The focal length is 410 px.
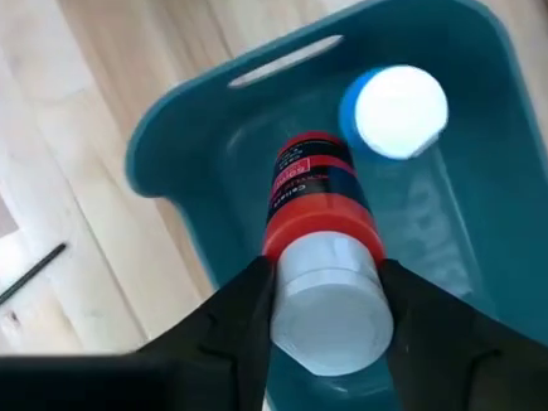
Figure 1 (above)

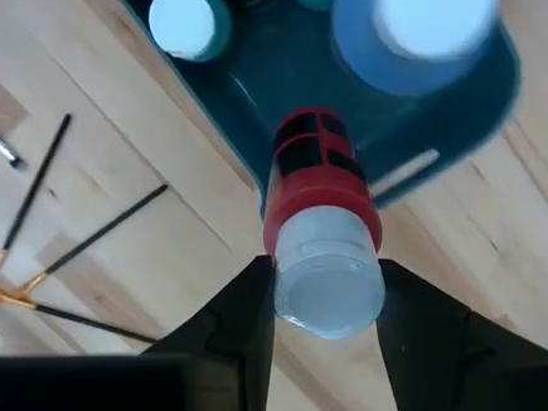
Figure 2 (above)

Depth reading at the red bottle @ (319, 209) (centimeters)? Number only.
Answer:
10.6
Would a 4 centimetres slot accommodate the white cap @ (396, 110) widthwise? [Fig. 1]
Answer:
yes
